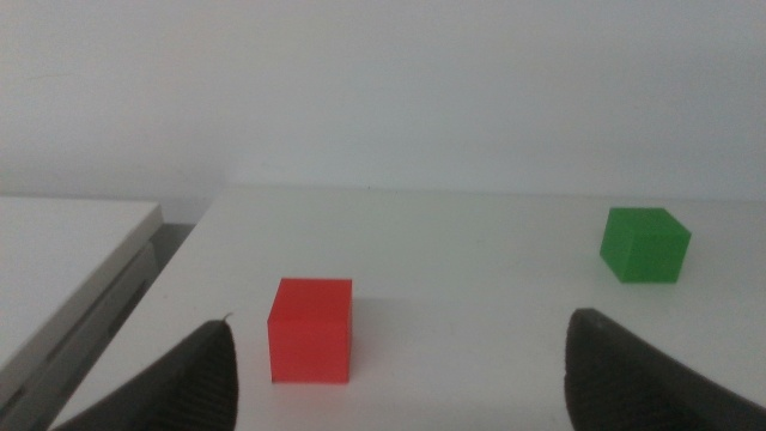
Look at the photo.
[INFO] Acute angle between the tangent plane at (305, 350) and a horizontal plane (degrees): 86 degrees
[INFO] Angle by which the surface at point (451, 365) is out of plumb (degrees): 90 degrees
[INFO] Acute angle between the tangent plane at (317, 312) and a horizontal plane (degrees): 1 degree
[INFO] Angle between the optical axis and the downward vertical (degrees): 63 degrees
